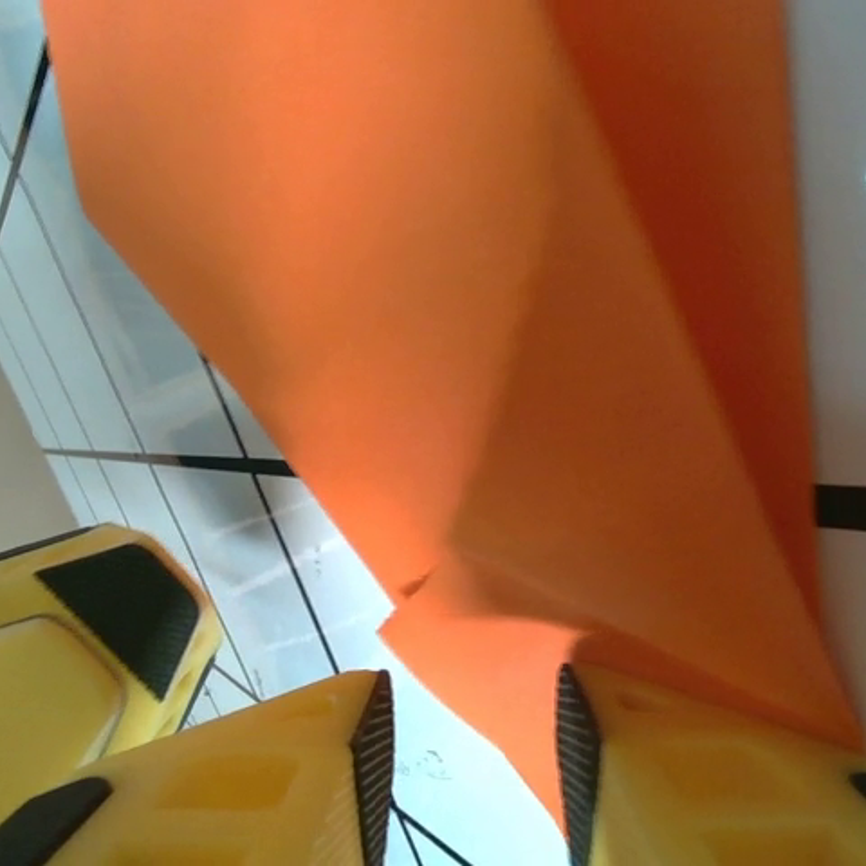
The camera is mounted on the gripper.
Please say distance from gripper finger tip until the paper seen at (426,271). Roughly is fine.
Distance from the fingertips to the paper seen at (426,271): 6 centimetres.
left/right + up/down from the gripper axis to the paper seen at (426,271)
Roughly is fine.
The gripper should go 1 centimetre to the left and 5 centimetres up.
